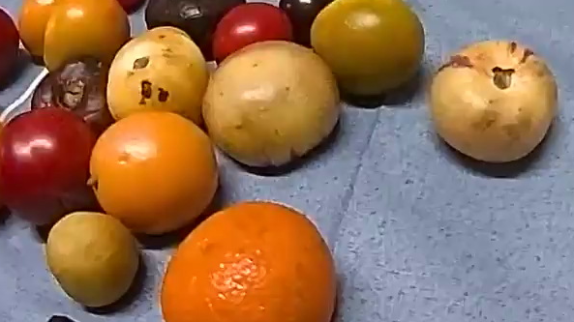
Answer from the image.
Q1. Is the tan fruit at (x=494, y=100) too wide to be grasped by fingers that can open only to 8 cm?
A1. no

Q2. Considering only the vertical axis of the image, is the mandarin down or up from the tan fruit at (x=494, y=100)?
A2. down

Q3. Going by the photo, to move the tan fruit at (x=494, y=100) to where the mandarin is, would you go right or left?
A3. left

